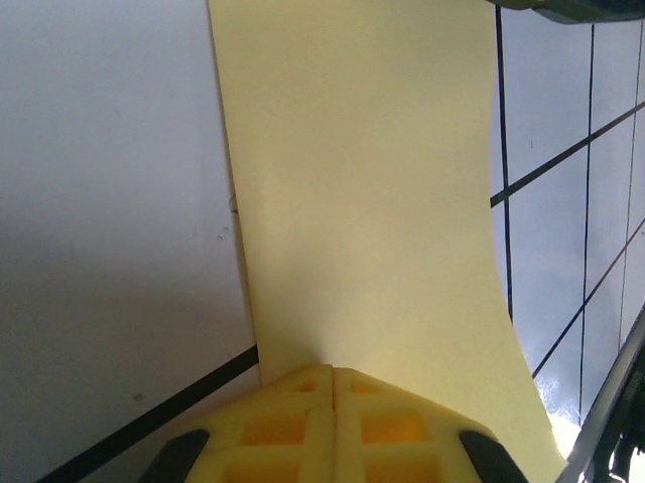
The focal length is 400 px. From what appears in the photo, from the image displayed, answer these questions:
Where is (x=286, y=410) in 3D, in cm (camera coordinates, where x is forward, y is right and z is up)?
(7.1, -0.6, -3.0)

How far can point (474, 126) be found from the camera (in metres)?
0.12

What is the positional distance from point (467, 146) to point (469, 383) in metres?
0.09

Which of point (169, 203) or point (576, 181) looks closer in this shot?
point (169, 203)

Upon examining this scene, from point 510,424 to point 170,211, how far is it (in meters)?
0.18

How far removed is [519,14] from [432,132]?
0.07 metres

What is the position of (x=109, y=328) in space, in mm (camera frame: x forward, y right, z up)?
(60, -32, -13)

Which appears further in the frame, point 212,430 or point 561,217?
point 561,217

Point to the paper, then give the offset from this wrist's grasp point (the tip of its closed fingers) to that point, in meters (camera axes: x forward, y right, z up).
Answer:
[364,181], offset (0.000, 0.009, 0.049)

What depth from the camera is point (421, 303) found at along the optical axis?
11.7 centimetres

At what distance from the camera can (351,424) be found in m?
0.07

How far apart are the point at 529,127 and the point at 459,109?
0.177ft

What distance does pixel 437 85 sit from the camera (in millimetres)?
108

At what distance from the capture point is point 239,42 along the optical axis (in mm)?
68

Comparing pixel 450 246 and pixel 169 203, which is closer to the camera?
pixel 169 203

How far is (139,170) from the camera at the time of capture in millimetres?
60

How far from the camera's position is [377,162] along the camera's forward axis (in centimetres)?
9.6

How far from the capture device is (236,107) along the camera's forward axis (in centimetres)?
6.9
